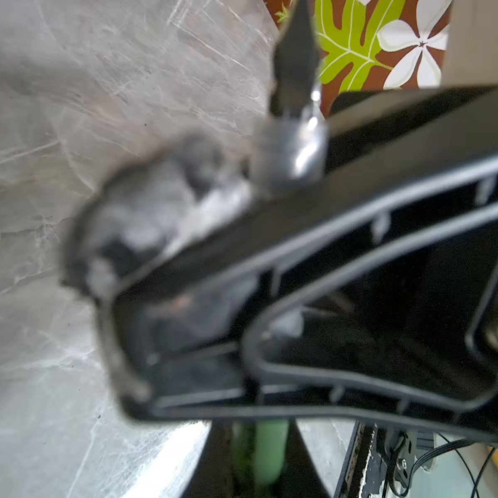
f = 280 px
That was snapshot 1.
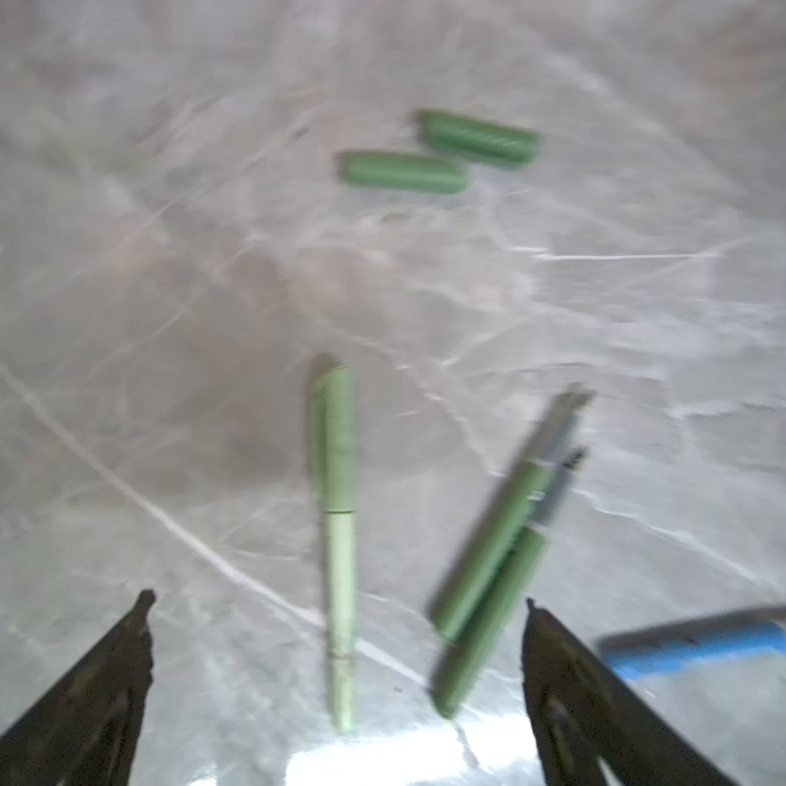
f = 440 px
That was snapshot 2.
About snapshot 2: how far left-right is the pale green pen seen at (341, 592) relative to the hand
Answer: right: 0.4 cm
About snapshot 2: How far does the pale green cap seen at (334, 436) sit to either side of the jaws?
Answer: right: 0.1 cm
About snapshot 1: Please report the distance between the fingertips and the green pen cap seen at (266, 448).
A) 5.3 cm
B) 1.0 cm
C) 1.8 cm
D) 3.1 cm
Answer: D)
